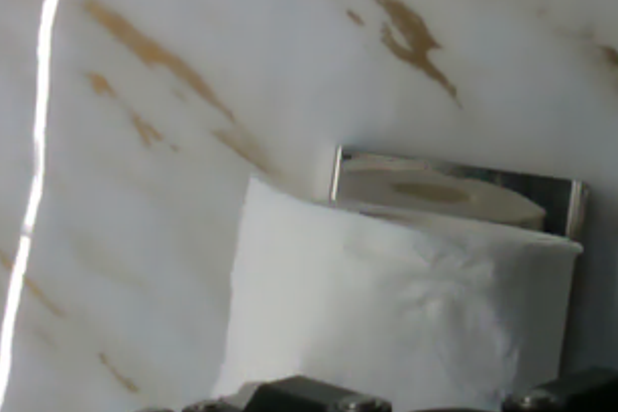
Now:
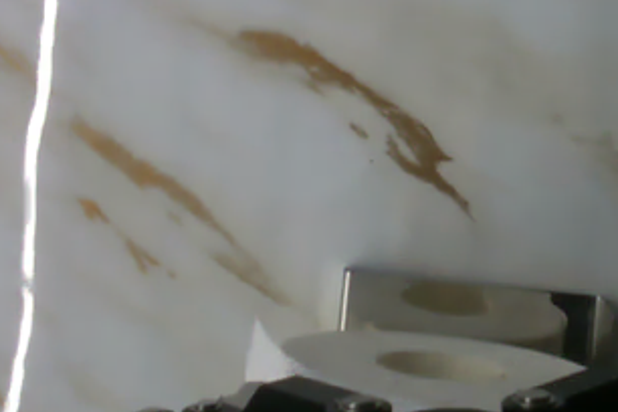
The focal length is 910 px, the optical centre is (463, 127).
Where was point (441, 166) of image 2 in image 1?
[431, 53]
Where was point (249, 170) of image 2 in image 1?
[249, 51]
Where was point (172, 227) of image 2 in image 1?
[175, 103]
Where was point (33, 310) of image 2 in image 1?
[43, 177]
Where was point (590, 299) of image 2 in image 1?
[567, 183]
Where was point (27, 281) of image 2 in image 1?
[38, 150]
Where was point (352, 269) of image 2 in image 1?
[344, 148]
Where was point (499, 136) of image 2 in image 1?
[488, 26]
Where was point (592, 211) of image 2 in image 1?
[573, 99]
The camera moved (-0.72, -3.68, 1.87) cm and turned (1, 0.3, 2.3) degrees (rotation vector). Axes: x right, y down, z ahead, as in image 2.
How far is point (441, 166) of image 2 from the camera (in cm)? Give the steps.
In image 1: (431, 53)
Lens distortion: small
Corrected for the turn = (431, 53) rotated by (-1, -0.3, -2.3) degrees = (424, 70)
Shift in y = 70 - 166 = -96 px
Pixels from centre = 70 - 127 = -57 px
Depth = (focal length * move down - pixels from centre * move ahead) / shift = (910 * (-3.68) - (-57) * 1.87) / (-96) = (-3348.8 - (-106.59)) / (-96) = -3242.21 / (-96) = 33.8 cm
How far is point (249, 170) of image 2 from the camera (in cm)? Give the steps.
In image 1: (249, 51)
Lens distortion: small
Corrected for the turn = (249, 51) rotated by (-1, -0.3, -2.3) degrees = (242, 76)
Shift in y = 76 - 170 = -94 px
Pixels from centre = 76 - 127 = -51 px
Depth = (focal length * move down - pixels from centre * move ahead) / shift = (910 * (-3.68) - (-51) * 1.87) / (-94) = (-3348.8 - (-95.37)) / (-94) = -3253.43 / (-94) = 34.6 cm
